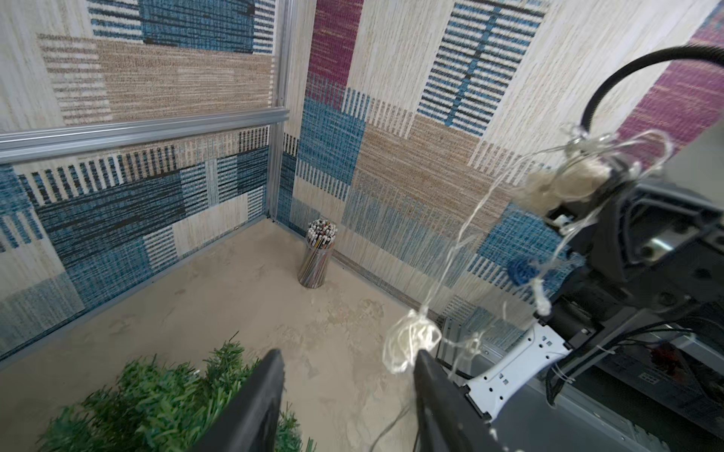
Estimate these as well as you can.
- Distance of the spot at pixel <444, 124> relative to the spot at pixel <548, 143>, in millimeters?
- 208 millimetres
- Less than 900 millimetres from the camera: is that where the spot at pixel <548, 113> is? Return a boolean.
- true
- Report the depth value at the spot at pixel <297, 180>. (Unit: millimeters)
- 914 millimetres
